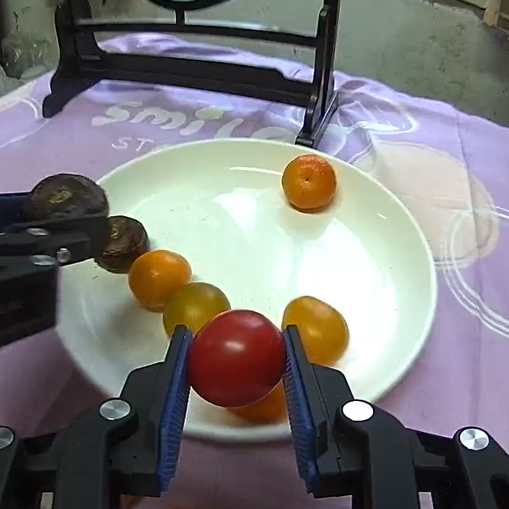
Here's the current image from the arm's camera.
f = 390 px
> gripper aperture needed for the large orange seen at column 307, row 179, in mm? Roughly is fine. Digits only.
43
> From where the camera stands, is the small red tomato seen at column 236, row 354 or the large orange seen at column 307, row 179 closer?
small red tomato
